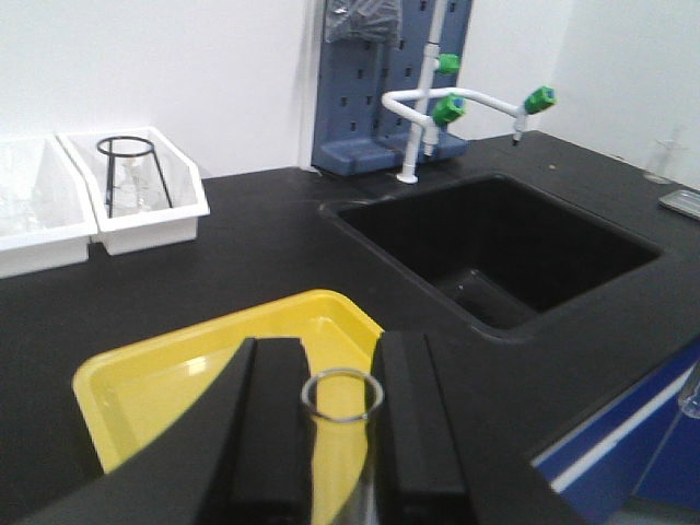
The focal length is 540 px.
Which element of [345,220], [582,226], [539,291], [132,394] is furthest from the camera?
[539,291]

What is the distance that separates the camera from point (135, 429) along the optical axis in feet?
1.73

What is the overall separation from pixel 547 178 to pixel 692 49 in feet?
1.50

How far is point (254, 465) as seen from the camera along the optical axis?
0.09m

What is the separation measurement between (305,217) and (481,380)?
443 mm

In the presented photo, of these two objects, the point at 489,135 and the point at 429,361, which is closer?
the point at 429,361

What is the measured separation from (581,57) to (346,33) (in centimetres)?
84.9

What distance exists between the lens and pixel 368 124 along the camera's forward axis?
3.947ft

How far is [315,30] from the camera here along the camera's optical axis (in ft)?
3.40

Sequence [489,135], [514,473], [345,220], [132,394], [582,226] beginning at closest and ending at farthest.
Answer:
[514,473]
[132,394]
[345,220]
[582,226]
[489,135]

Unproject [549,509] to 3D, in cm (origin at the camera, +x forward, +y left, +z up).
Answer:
(7.1, -2.8, -3.5)

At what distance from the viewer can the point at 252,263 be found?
81.1 centimetres

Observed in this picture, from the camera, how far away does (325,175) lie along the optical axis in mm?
1138

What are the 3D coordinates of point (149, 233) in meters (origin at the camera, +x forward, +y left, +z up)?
(0.796, 0.279, 0.010)

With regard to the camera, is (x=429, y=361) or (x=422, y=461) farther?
(x=429, y=361)

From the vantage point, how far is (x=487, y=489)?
0.07 m

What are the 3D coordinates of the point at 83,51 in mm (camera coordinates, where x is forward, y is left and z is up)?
(831, 391, 290)

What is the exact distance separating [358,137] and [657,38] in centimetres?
80.1

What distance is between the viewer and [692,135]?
1321 millimetres

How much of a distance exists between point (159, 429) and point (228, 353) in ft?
0.39

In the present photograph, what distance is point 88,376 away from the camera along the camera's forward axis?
1.761ft

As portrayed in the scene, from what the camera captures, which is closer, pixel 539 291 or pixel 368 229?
pixel 368 229

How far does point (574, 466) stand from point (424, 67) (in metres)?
0.74
